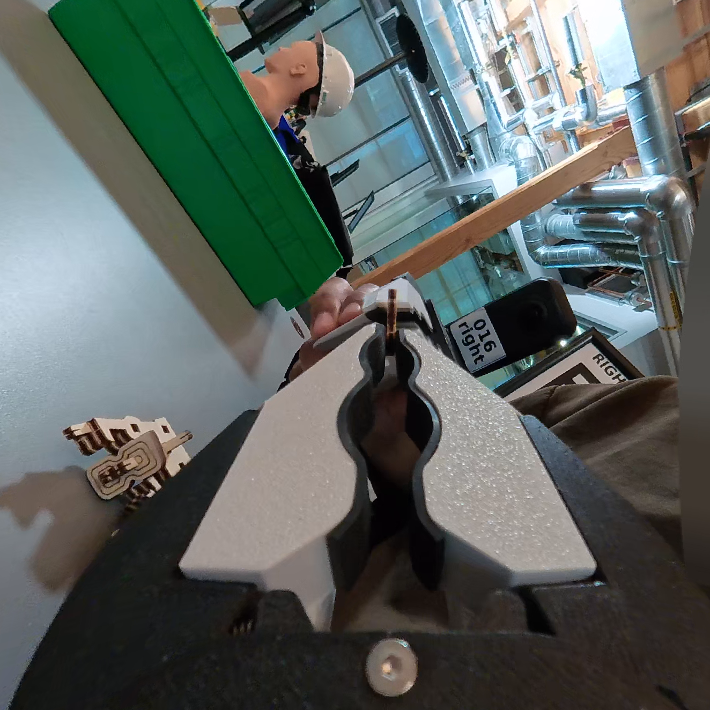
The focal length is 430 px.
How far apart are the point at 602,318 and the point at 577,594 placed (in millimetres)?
3891

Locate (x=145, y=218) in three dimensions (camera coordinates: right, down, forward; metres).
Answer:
(-0.141, -0.092, 0.319)

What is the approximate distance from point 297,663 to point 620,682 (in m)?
0.037

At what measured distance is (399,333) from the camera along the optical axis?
0.410 feet

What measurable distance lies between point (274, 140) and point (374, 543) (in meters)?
0.347

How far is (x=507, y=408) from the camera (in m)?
0.093

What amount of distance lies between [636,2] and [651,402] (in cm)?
273.2

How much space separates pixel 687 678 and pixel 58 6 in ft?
1.663

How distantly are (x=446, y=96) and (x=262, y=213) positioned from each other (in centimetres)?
537.8

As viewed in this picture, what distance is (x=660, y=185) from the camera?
7.122ft

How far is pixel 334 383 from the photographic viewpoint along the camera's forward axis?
0.105 m

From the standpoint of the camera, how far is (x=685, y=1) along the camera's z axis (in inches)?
96.88

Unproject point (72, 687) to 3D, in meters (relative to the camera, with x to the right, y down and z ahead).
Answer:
(-0.033, 0.040, 0.054)

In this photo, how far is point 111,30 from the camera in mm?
368

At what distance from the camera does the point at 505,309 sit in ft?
0.942

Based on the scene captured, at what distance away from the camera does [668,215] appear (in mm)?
2205

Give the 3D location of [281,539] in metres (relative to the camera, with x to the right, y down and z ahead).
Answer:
(-0.011, 0.029, 0.069)

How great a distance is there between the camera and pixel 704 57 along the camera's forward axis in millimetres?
2567
